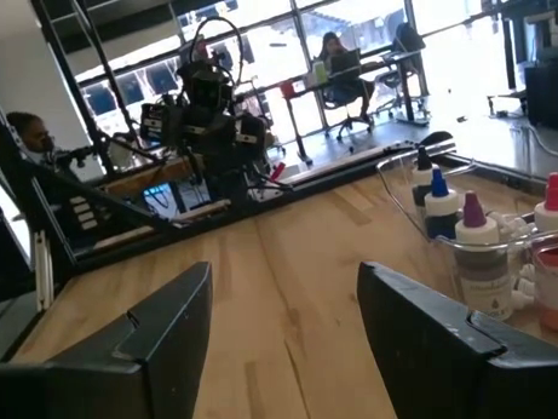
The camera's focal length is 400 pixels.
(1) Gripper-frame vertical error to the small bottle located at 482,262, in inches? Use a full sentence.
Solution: The up/down move of the end effector in its own frame that lines it up with the small bottle located at 482,262 is 2.9 in down.
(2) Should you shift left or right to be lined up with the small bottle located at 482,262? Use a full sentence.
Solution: The small bottle located at 482,262 is positioned to the gripper's right.
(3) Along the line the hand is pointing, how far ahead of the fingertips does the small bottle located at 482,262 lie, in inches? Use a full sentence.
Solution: Only counting the approach direction, the small bottle located at 482,262 is forward of the fingertip plane by 6.2 in.
